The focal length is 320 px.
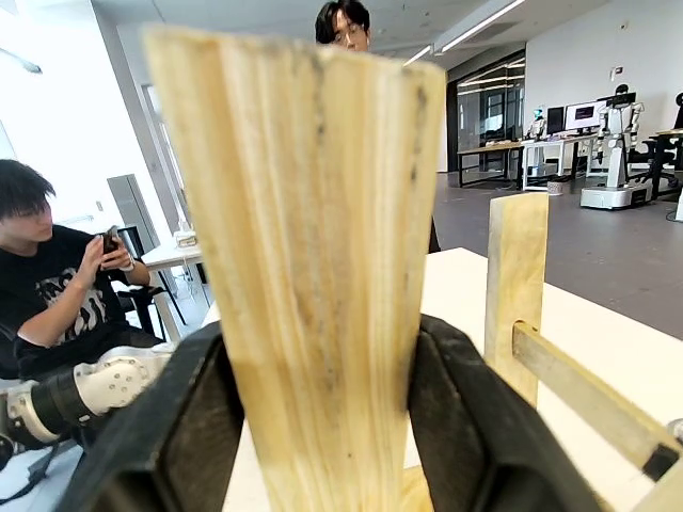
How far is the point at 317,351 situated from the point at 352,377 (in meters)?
0.01

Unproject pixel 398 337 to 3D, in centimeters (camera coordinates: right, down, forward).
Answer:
(1.4, 1.2, 7.1)

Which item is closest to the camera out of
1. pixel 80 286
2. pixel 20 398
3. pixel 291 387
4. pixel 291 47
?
pixel 291 47

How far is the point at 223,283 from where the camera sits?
0.06 metres

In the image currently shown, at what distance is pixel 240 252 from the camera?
0.198 feet

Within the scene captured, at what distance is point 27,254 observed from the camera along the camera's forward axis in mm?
929

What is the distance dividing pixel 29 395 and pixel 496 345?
42.8cm

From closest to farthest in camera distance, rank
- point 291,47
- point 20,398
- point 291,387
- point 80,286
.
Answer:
point 291,47 → point 291,387 → point 20,398 → point 80,286

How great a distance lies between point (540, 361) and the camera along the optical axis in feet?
0.64

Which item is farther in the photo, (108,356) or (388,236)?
(108,356)

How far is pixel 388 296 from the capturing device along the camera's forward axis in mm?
67

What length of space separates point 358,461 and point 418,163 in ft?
0.24

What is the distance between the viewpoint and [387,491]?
0.300 feet

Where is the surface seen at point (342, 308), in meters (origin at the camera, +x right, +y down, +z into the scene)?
(0.001, 0.005, 0.066)

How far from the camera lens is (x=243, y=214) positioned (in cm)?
5.8

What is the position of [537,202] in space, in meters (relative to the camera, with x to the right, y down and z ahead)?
(0.129, -0.053, 0.207)

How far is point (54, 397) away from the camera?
0.32 meters

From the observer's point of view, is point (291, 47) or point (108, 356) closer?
point (291, 47)

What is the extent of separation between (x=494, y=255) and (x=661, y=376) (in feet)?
0.97

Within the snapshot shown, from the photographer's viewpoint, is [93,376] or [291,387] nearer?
[291,387]

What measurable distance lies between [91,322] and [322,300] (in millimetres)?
1212

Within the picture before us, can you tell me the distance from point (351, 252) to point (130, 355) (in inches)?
14.49

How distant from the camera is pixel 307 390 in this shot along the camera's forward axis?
0.07 metres
